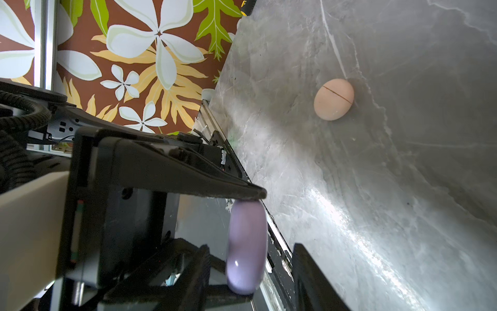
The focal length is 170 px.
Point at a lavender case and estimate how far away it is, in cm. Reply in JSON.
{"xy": [245, 242], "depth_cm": 8.7}
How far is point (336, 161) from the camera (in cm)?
22.5
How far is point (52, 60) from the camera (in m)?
0.424
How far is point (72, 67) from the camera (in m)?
0.464
